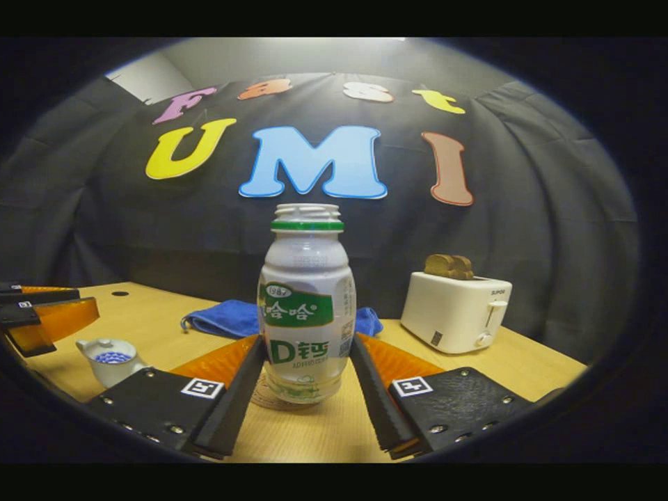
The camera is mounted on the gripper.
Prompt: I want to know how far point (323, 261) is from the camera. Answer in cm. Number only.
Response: 10.7

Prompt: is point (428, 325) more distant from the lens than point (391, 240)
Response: nope

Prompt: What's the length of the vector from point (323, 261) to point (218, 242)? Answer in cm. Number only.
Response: 50.2

